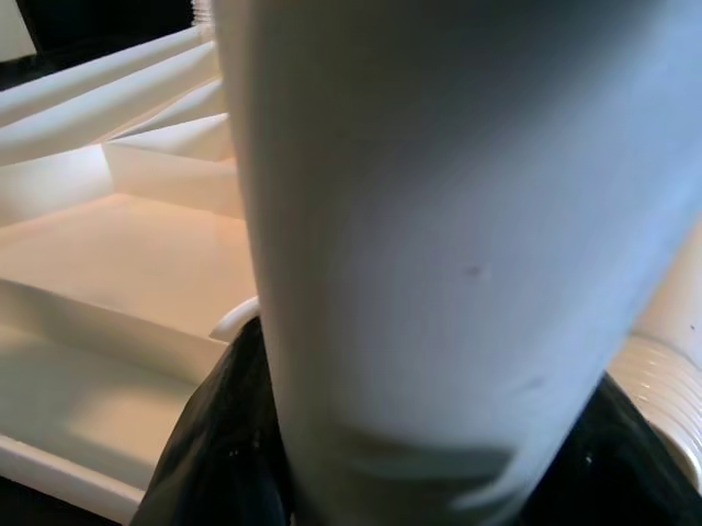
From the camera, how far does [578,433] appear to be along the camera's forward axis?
0.193 ft

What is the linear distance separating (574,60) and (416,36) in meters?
0.015

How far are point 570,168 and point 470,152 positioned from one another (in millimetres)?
10

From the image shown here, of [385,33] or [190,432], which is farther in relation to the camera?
[190,432]

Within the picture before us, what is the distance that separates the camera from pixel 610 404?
0.199ft

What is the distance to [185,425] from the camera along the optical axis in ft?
0.202

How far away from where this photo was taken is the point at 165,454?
0.201ft

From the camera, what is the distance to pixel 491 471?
55 mm

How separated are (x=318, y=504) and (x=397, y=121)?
0.053 metres

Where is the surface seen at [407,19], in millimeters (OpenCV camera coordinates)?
(5, -21, 39)

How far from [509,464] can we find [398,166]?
4.0cm

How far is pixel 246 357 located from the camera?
0.220 feet

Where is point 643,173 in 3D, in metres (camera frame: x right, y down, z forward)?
(0.031, -0.009, 0.046)

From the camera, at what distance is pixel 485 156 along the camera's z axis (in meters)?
0.043

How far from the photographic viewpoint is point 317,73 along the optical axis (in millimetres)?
43

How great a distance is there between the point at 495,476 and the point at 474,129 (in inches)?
1.67

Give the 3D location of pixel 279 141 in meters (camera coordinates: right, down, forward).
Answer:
(-0.008, -0.013, 0.048)

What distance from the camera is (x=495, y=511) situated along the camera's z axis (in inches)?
2.30
